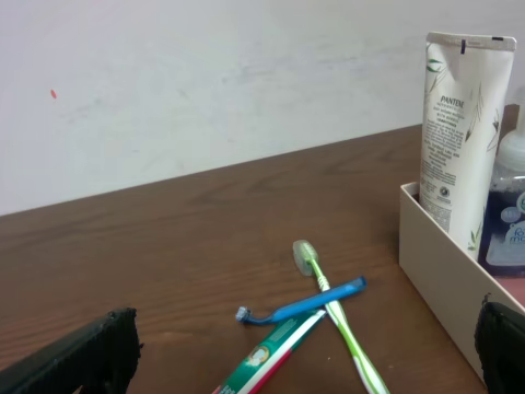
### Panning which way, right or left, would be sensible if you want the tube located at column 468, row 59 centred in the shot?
right

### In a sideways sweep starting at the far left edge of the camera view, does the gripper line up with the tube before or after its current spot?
after

